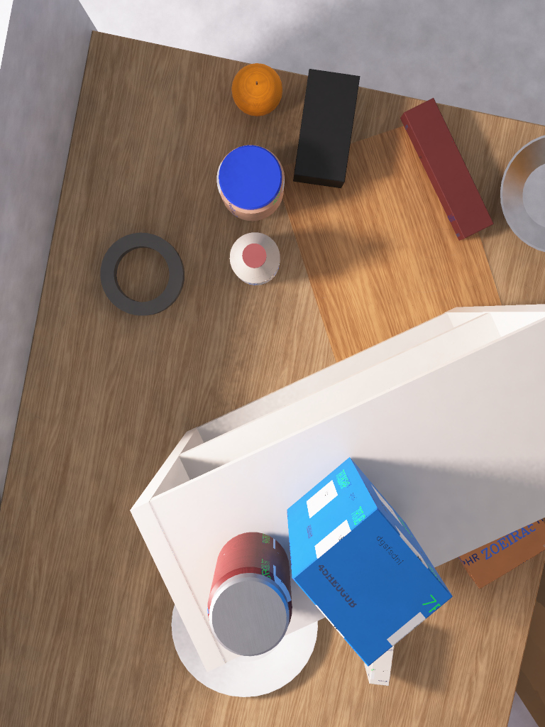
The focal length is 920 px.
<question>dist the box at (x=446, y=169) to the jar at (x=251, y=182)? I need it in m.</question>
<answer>Approximately 0.28m</answer>
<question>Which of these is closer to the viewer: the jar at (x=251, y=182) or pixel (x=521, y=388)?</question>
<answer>Pixel (x=521, y=388)</answer>
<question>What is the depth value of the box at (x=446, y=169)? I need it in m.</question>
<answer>Approximately 1.24m</answer>
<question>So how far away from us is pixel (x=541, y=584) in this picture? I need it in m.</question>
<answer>Approximately 2.02m</answer>
